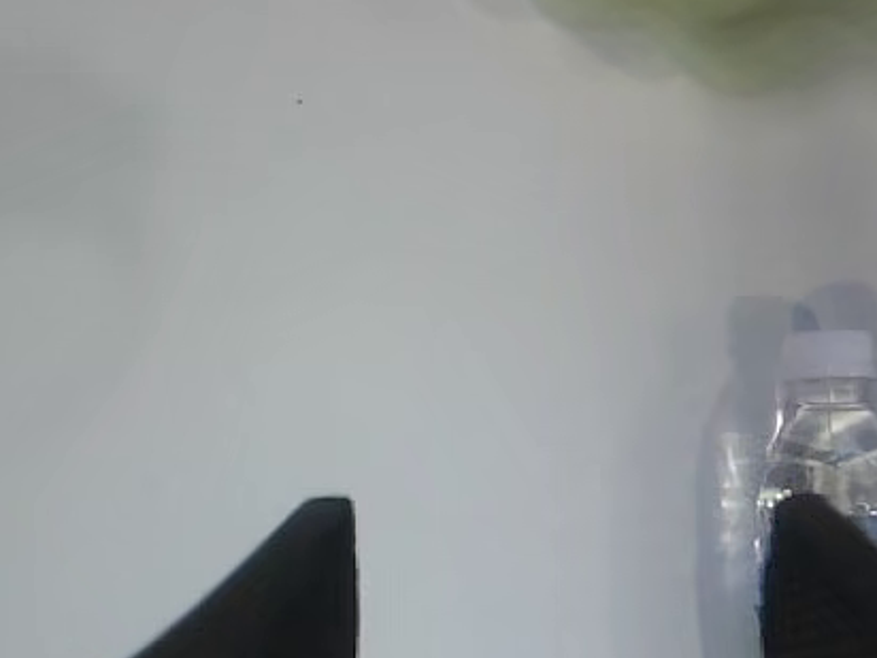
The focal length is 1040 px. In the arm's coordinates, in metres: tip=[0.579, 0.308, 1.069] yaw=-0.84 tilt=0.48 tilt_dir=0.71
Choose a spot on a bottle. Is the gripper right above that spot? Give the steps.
Bottle: pixel (831, 448)
Where the gripper would land: (539, 471)
Offset right in the picture ≈ 0.103 m
Offset up in the picture ≈ 0.011 m
Picture right, in the arm's axes = (cos(yaw), sin(yaw)) = (cos(-0.84), sin(-0.84)) = (0.667, -0.745)
Picture up, in the arm's axes = (-sin(yaw), cos(yaw)) = (0.745, 0.667)
Move = offset right × picture right + offset up × picture up = 0.103 × (0.667, -0.745) + 0.011 × (0.745, 0.667) = (0.077, -0.069) m
Goal = tip + move = (0.579, 0.308) + (0.077, -0.069) = (0.656, 0.239) m
Length of the move = √(0.077² + (-0.069)²) = 0.103 m
Lined up (within 0.02 m)? 0.103 ≥ 0.02, so no
